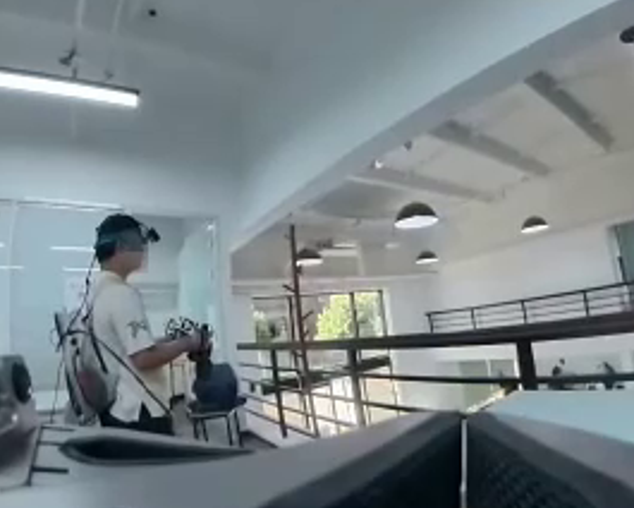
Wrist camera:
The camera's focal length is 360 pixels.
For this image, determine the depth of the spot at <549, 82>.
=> ~3.557 m.
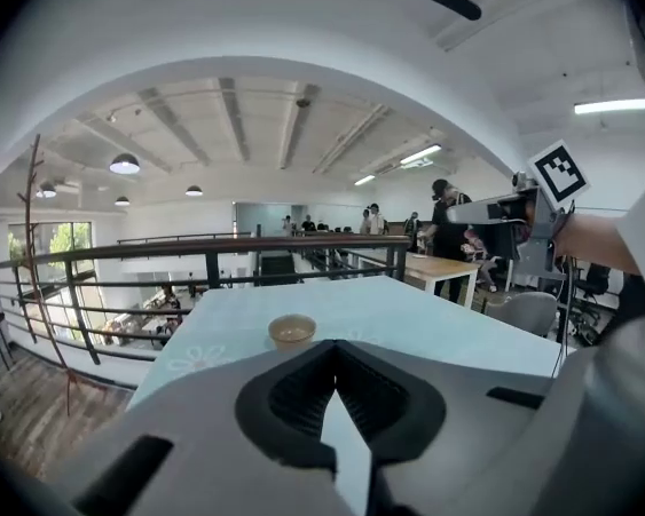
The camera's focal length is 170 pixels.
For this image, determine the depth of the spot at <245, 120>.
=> ~3.276 m.
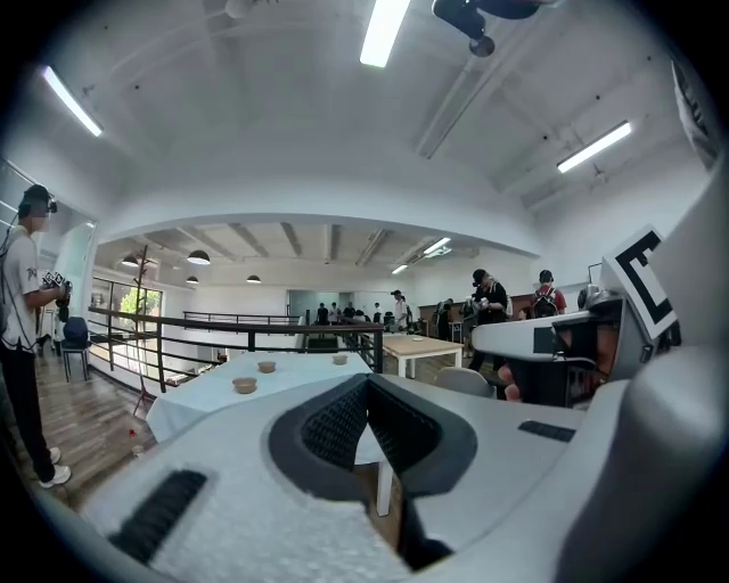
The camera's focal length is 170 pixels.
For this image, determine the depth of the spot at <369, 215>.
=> ~1.759 m.
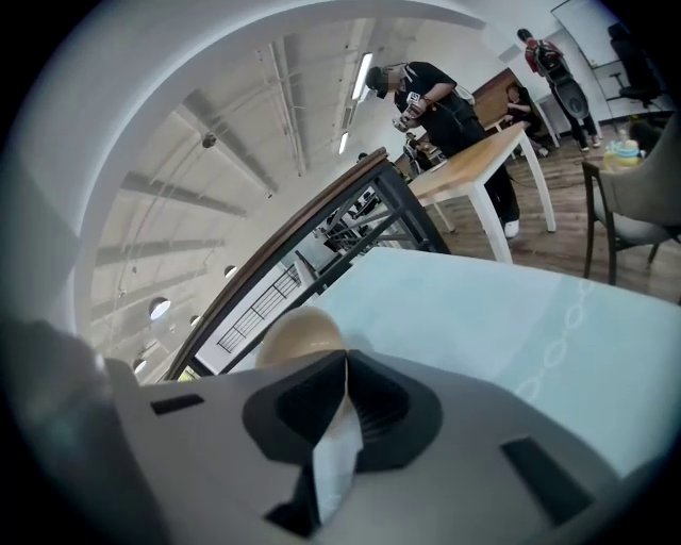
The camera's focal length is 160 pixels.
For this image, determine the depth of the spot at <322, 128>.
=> ~3.600 m.
